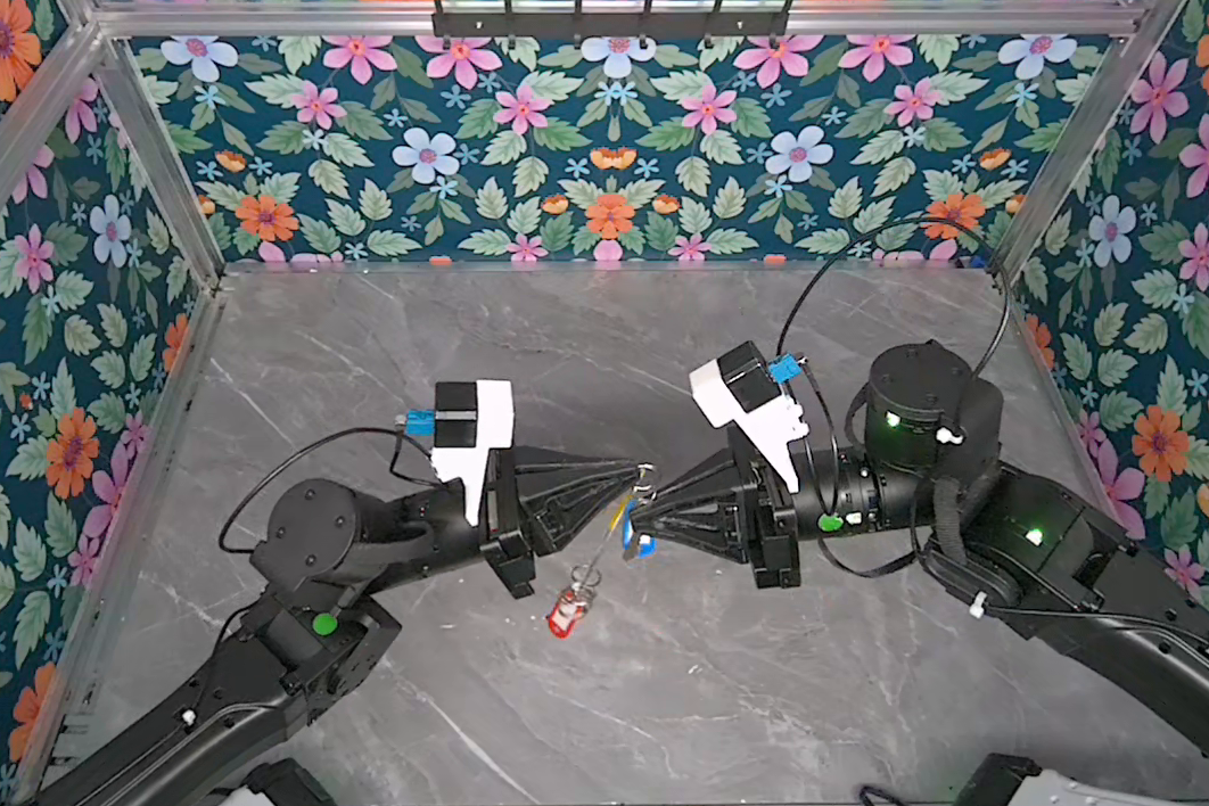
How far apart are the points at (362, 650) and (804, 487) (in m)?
0.301
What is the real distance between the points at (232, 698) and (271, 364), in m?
0.685
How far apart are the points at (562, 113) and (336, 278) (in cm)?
41.7
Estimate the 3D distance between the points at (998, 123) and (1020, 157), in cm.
7.7
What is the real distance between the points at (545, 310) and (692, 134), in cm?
31.3
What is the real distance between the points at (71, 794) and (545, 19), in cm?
81.4
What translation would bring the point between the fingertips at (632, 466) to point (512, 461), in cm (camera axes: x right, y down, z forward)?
-7.8, -0.4, -0.6
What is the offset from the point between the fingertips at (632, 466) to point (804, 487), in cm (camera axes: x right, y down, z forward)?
10.7, 1.1, -2.1
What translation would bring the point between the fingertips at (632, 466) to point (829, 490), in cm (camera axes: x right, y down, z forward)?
12.2, 1.2, -2.3
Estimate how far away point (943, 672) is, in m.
0.866
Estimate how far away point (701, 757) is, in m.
0.816
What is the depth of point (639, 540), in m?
0.571
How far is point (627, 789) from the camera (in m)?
0.801
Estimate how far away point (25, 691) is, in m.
0.870
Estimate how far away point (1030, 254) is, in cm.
121.7
